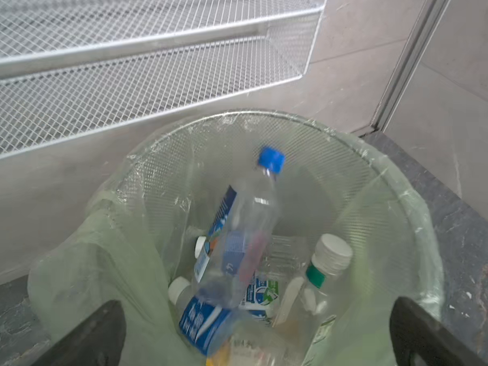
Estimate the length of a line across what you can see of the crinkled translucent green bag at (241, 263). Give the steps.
Physical size: about 28.0 cm
Edge pixels: (39, 263), (440, 263)
Apparent size = 440 - 39 = 401 px
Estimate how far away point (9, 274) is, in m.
0.44
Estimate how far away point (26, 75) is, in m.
0.29
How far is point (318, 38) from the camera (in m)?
0.49
